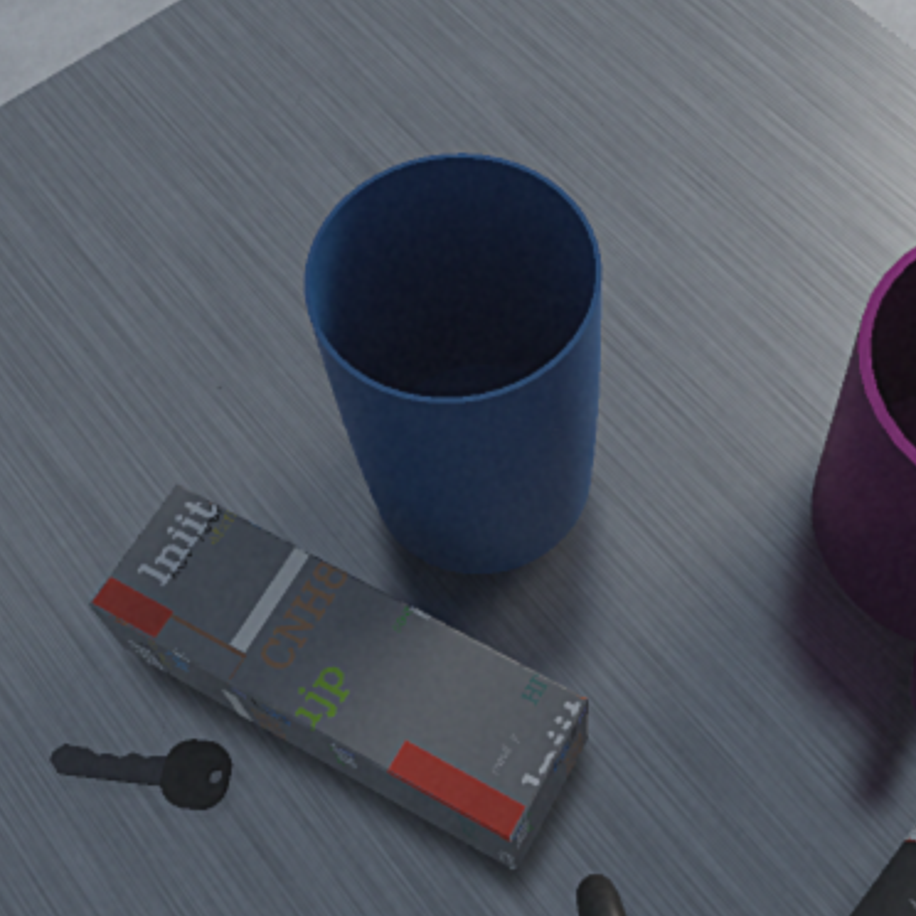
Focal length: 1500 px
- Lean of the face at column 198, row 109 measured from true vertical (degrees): 90°
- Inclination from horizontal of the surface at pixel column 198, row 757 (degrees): 1°
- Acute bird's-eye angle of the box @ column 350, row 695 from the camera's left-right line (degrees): 30°
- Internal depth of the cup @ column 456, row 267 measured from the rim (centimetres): 10.4 centimetres
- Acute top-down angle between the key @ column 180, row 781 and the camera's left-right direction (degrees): 9°
